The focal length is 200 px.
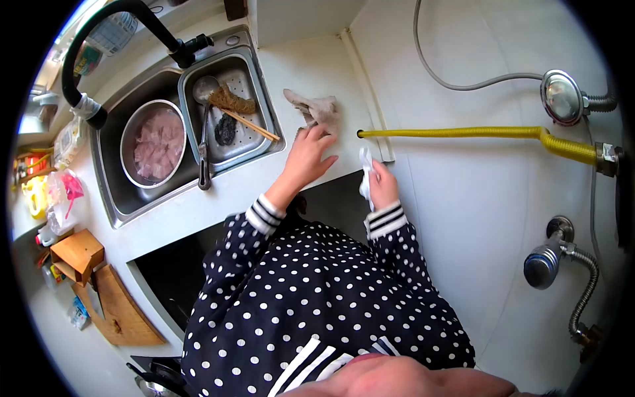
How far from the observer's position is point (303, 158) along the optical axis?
14.06 inches

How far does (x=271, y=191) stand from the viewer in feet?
1.145

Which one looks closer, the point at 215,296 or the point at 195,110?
the point at 215,296

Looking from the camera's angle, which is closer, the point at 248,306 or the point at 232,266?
the point at 248,306

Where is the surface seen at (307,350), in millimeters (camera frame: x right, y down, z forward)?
(-14, 148, 163)

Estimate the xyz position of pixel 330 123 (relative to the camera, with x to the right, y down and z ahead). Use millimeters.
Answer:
(22, -184, 446)

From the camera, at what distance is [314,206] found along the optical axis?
4.435 feet

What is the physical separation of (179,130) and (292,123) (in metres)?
0.413

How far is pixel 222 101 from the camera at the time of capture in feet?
1.570

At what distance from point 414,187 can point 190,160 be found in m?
0.637

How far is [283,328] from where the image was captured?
191 mm

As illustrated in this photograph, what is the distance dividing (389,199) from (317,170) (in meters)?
0.149

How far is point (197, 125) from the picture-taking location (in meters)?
0.448

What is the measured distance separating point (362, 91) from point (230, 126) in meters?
0.379

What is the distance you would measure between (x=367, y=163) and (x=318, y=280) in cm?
26.4

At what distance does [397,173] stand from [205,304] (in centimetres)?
50.8

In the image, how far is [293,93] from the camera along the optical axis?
424mm

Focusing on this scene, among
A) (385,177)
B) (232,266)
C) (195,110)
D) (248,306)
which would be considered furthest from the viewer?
(195,110)

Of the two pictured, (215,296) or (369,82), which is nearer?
(215,296)

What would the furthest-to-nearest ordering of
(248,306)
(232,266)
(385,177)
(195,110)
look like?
(195,110)
(385,177)
(232,266)
(248,306)

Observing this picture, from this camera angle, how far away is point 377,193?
0.392 meters

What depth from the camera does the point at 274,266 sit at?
288 mm

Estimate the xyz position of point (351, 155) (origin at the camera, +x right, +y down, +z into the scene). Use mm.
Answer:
(76, -121, 505)
